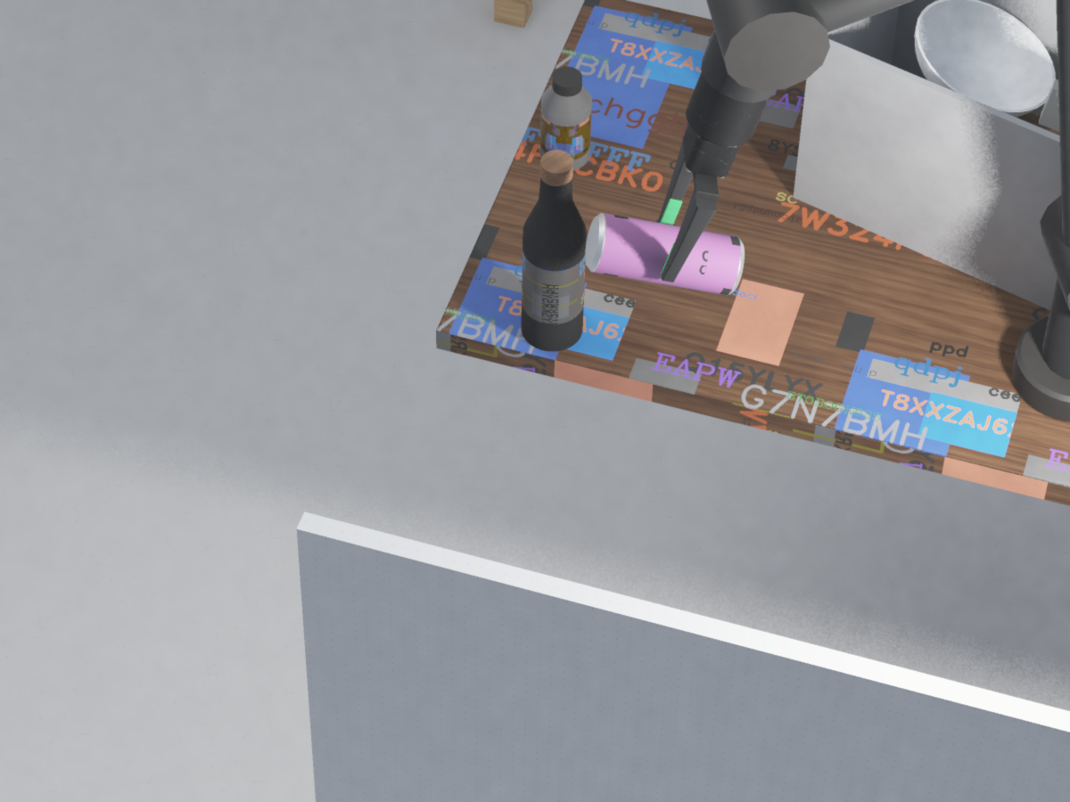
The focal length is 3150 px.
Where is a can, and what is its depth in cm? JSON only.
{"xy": [653, 249], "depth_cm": 276.4}
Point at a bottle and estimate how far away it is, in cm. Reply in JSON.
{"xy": [566, 116], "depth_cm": 313.7}
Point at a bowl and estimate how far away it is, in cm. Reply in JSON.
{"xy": [983, 55], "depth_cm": 310.7}
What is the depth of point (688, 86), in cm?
327.7
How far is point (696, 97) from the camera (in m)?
2.651
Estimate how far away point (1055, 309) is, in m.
2.938
